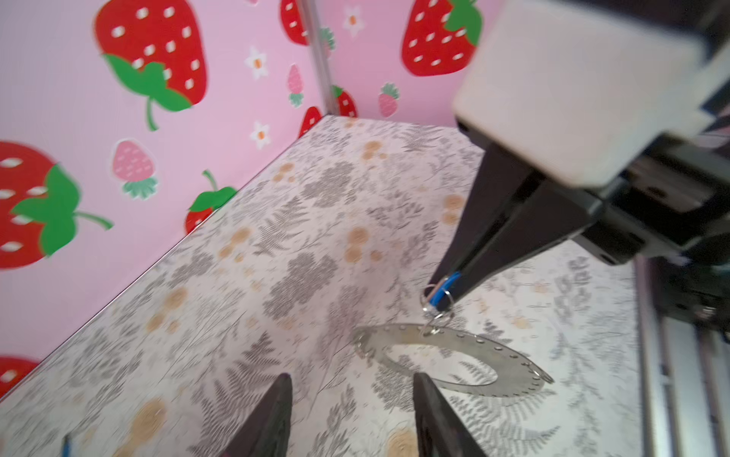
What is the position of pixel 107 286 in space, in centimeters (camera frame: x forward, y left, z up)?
(47.3, 45.7, -8.1)

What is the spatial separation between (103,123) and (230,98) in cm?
23.7

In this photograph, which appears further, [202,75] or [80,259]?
[202,75]

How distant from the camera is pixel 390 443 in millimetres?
262

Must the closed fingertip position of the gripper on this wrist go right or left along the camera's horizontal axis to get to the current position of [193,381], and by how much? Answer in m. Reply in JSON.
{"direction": "left", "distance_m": 0.212}

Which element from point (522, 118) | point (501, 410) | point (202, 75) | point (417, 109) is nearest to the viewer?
point (522, 118)

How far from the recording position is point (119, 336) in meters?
0.407

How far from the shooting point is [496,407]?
264mm

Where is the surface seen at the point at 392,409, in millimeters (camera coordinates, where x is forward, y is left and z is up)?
(279, -43, -174)

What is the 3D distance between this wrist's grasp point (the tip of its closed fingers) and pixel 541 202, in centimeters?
9.9

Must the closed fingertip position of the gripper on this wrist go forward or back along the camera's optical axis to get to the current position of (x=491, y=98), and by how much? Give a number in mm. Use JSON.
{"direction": "back", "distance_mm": 44}

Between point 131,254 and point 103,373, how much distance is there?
8.15 inches

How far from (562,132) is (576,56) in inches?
0.40

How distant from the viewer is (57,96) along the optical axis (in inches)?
14.57

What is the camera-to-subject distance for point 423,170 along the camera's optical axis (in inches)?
20.99

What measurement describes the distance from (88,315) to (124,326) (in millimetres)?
112

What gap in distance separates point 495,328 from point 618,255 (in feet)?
0.719

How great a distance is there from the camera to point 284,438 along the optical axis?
0.086m

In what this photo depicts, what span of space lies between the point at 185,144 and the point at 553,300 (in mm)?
679

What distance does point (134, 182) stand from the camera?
1.537 ft

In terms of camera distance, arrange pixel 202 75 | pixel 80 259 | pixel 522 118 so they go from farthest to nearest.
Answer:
pixel 202 75 > pixel 80 259 > pixel 522 118

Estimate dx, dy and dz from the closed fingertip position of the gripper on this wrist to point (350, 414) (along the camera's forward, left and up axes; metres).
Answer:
(0.190, 0.003, -0.130)

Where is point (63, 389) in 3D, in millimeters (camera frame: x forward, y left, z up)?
(365, 419, -201)

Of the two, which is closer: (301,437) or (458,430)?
(458,430)

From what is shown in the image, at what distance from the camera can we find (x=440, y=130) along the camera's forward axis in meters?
0.616

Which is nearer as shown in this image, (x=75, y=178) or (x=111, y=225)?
(x=75, y=178)

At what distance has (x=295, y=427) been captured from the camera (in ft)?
0.937
